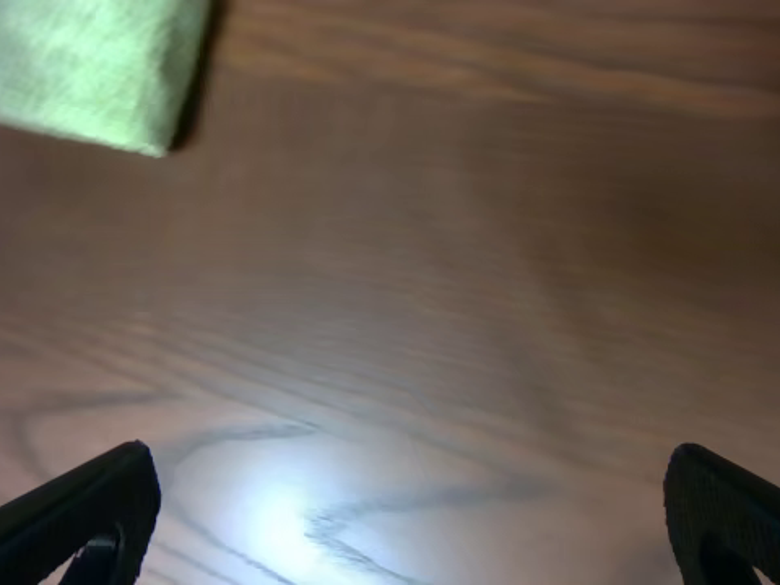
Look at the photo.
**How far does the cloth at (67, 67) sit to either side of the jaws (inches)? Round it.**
Left: 7 inches.

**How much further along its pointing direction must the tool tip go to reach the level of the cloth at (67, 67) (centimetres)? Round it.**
Around 22 centimetres.

